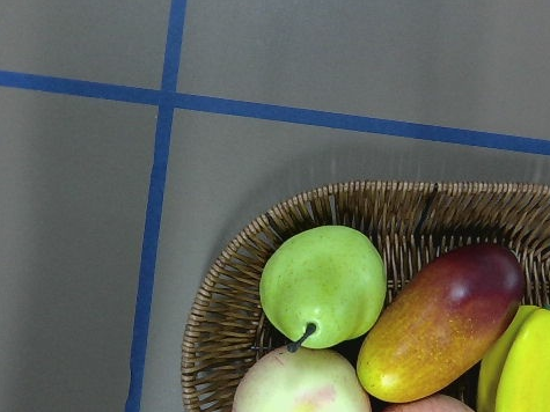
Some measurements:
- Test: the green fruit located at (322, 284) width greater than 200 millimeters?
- No
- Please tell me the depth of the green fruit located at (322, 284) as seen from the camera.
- Roughly 28.5 centimeters
